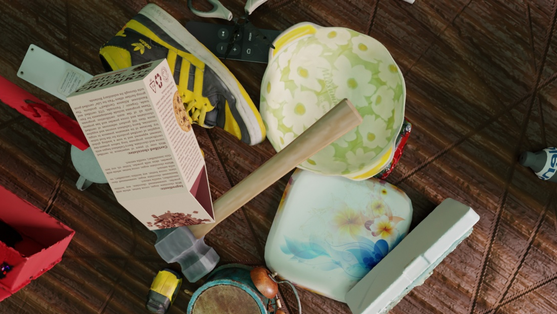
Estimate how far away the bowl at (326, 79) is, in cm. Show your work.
Endpoints: (333, 27), (333, 175)
True size: about 19.9 cm
Size in the image = 175 - 27 = 148 px
Focal length: about 460 px
Depth = focal length * true size / size in the image = 460 * 19.9 / 148 = 61.9 cm
